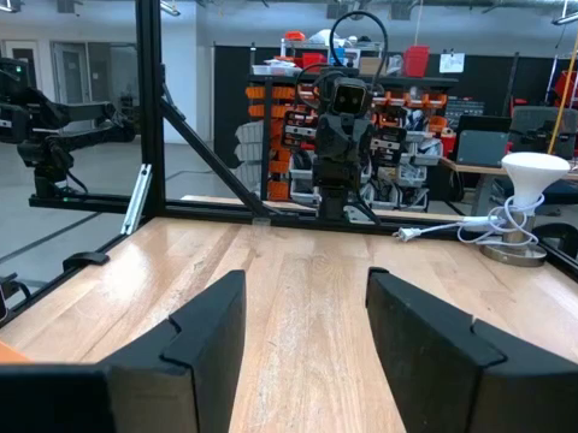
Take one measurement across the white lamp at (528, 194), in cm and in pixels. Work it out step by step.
Real span ~ 18.6 cm
Edge pixels: (511, 264), (538, 153)
Span in the image = sqrt((538 - 511)**2 + (264 - 153)**2) = 114 px
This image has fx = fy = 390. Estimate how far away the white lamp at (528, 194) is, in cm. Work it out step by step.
Depth = focal length * real span / span in the image = 390 * 18.6 / 114 = 63.6 cm
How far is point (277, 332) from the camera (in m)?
0.426
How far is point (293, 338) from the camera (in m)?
0.418
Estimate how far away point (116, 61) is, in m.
4.728
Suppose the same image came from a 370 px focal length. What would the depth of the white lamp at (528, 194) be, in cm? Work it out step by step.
Depth = focal length * real span / span in the image = 370 * 18.6 / 114 = 60.4 cm
